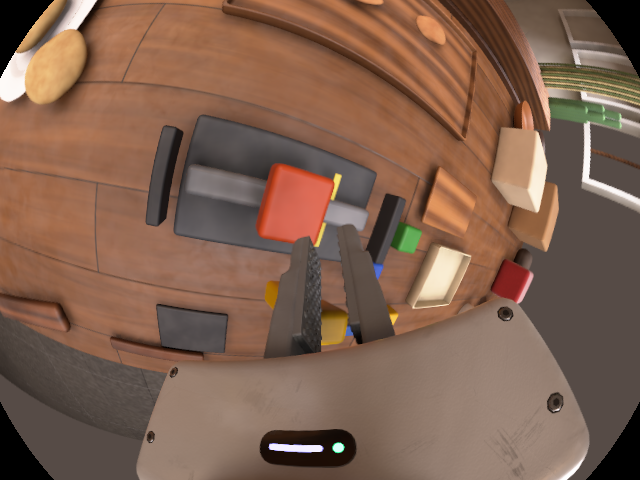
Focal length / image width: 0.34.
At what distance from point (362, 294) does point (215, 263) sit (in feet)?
0.811

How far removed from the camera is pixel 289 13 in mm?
171

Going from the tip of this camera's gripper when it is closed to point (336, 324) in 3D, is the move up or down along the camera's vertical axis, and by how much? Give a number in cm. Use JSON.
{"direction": "down", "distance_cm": 5.2}

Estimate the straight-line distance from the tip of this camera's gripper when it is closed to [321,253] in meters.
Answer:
0.147

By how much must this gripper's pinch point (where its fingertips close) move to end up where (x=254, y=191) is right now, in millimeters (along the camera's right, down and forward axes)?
(-71, -45, 61)

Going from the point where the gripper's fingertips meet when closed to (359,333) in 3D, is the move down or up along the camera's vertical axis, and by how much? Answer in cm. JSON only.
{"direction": "down", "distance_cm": 3.6}

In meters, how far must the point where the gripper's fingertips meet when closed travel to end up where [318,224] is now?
0.061

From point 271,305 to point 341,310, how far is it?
71mm

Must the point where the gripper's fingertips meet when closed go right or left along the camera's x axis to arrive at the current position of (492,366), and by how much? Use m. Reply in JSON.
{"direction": "right", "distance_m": 0.028}

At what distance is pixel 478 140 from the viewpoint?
387mm

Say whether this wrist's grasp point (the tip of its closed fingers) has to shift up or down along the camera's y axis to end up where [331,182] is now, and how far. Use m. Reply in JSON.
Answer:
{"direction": "up", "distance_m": 0.049}

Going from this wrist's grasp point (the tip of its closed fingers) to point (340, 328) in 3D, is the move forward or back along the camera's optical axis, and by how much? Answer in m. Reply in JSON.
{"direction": "back", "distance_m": 0.030}

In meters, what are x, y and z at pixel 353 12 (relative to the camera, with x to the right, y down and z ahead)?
(0.051, -0.345, 0.193)

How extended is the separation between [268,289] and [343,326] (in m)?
0.088

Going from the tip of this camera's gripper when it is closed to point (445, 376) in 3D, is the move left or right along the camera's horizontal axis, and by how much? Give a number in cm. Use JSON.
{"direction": "right", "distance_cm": 1.9}

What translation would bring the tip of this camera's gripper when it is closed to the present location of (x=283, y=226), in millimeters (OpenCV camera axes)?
(-38, -8, 47)

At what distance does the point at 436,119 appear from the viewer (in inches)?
12.36

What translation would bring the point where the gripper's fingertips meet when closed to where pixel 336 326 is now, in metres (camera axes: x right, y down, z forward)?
(0.004, 0.053, -0.032)

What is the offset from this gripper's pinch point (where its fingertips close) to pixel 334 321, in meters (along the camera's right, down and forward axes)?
(0.003, 0.049, -0.032)

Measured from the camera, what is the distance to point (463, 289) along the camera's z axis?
581 millimetres
